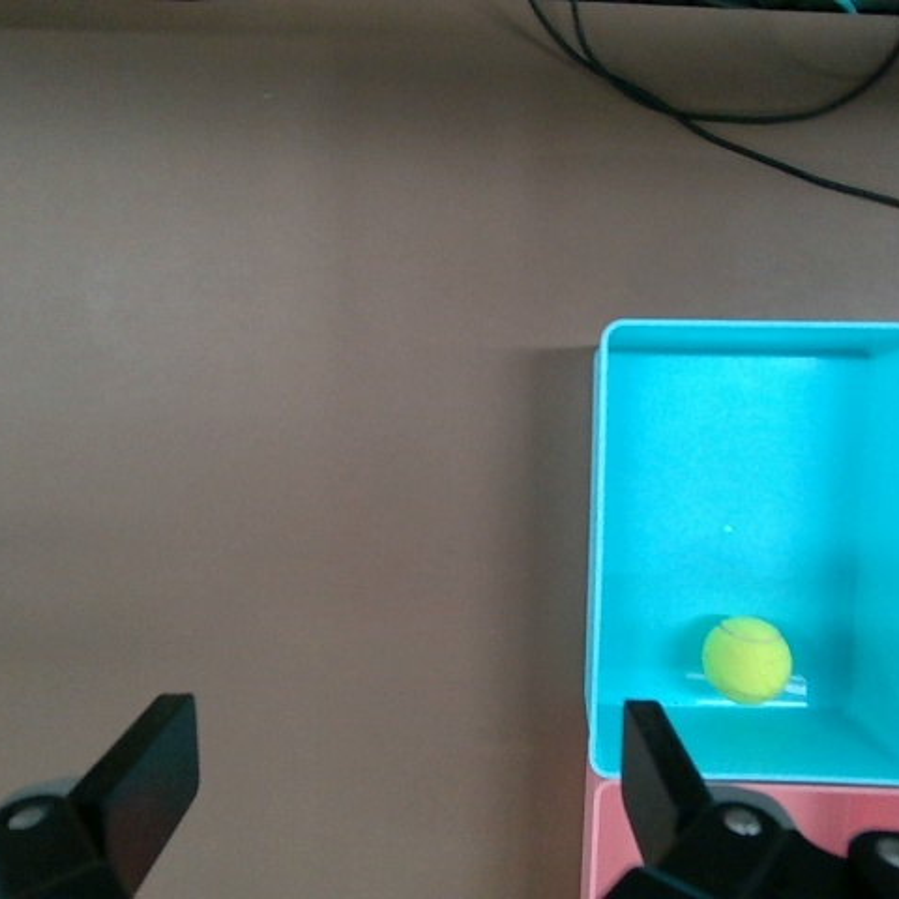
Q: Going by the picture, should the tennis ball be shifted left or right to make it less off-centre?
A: left
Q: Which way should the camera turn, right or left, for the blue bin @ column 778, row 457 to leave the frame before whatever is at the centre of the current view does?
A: left
